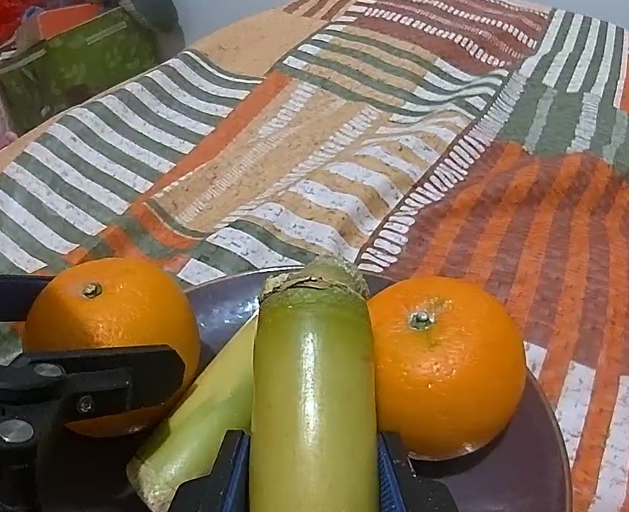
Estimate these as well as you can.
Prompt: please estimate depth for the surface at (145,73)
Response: About 14.7 inches from the camera.

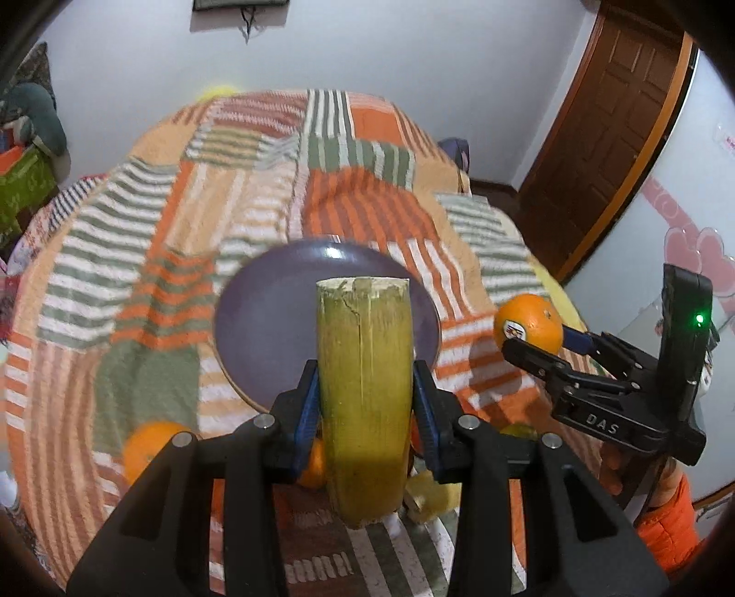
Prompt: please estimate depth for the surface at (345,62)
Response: About 38.0 inches from the camera.

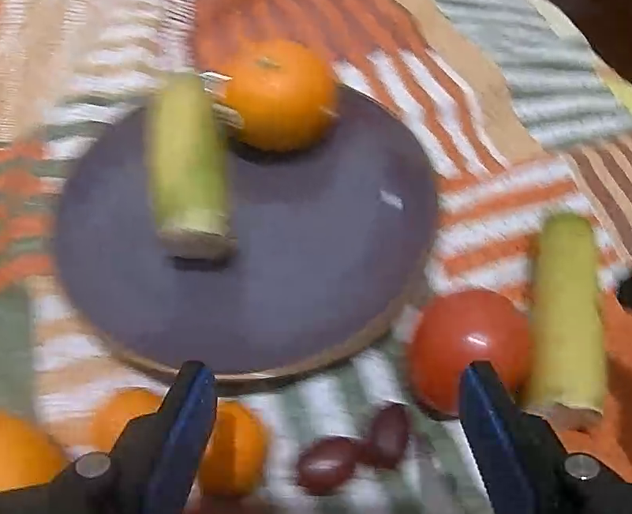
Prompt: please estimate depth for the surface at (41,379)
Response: About 7.3 inches from the camera.

